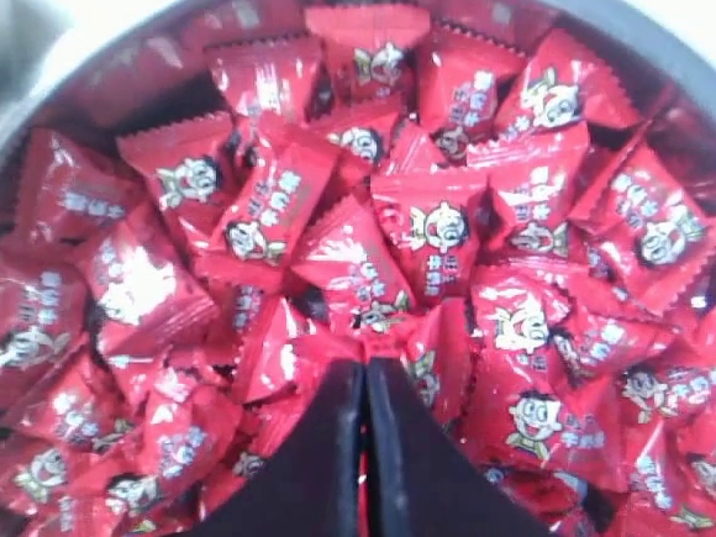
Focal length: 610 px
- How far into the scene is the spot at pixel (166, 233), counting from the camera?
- 6.4 in
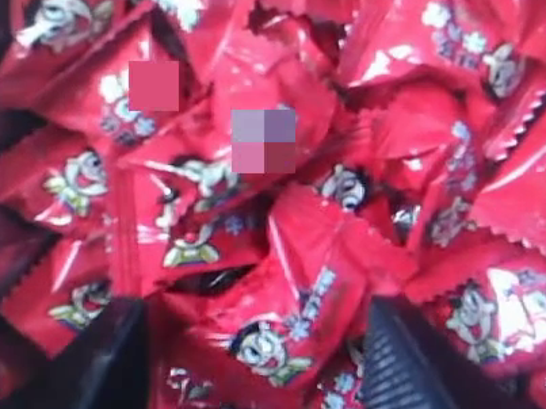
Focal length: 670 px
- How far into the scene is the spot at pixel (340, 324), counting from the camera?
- 4.8 in
